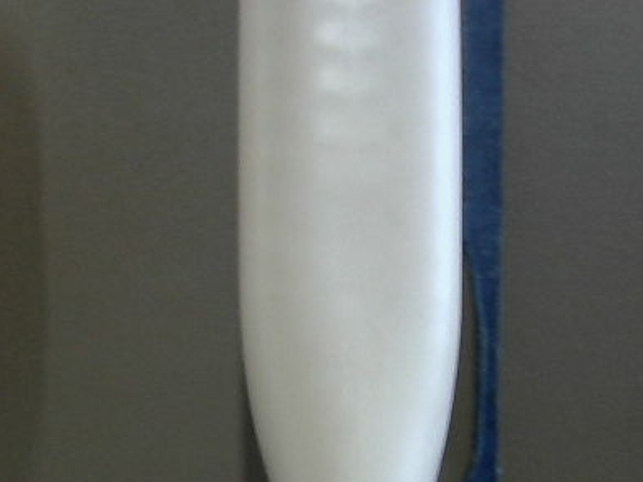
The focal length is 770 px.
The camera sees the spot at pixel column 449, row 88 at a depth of 0.154 m.
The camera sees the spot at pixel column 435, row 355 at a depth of 0.146 m.
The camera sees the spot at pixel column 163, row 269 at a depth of 0.213 m.
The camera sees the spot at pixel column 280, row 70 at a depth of 0.149 m.
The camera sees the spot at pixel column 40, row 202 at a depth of 0.217 m.
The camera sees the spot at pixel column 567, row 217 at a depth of 0.200 m.
